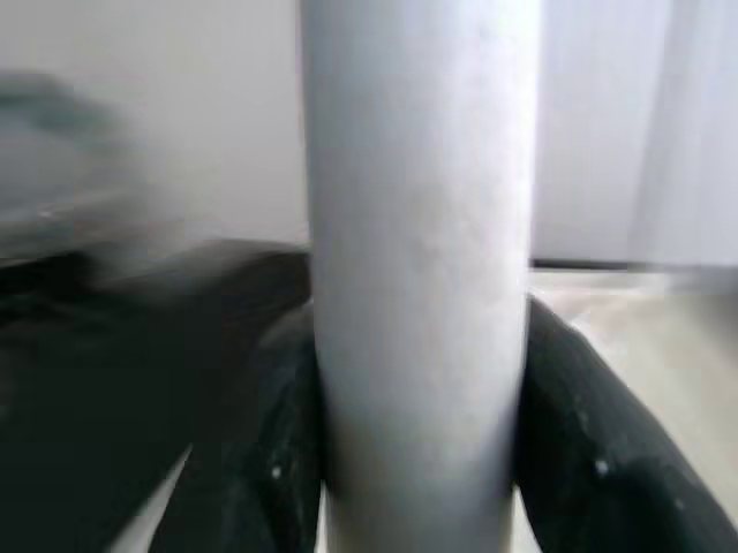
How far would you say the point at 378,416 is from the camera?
0.064 metres

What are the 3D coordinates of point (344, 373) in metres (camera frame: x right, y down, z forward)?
(-0.003, 0.014, 0.065)

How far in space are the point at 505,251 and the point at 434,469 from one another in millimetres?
32

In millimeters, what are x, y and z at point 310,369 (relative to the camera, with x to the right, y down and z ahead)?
(-9, 14, 69)

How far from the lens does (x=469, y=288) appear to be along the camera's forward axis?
0.060 meters

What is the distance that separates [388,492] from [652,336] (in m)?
0.254

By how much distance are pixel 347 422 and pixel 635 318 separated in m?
0.269

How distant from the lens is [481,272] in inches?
2.39

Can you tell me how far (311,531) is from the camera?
0.066 meters

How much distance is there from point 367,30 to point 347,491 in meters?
0.064

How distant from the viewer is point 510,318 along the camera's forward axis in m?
0.064

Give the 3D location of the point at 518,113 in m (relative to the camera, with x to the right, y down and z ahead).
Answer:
(0.019, -0.021, 0.061)

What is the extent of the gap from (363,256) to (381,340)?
0.011 metres

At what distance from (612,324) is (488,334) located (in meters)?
0.253

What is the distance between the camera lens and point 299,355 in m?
0.070

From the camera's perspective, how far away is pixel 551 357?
0.220 ft

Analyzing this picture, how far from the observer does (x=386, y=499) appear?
6.7 centimetres

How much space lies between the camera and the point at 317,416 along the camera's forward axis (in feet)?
0.231
